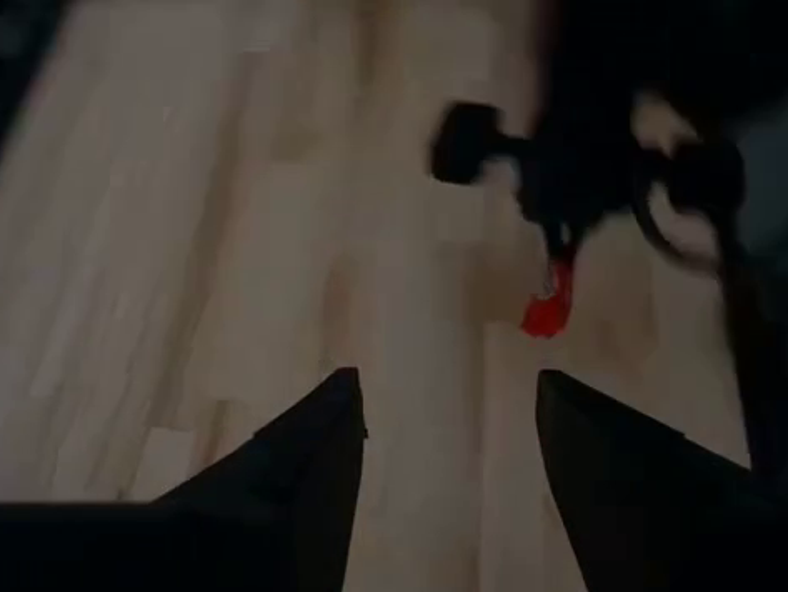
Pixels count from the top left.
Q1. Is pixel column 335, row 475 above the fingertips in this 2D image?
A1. no

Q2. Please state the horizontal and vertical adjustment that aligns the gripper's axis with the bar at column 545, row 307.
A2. right 0.105 m; down 0.101 m

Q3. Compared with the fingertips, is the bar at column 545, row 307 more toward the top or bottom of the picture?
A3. top

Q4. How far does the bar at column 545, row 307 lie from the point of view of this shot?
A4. about 0.454 m

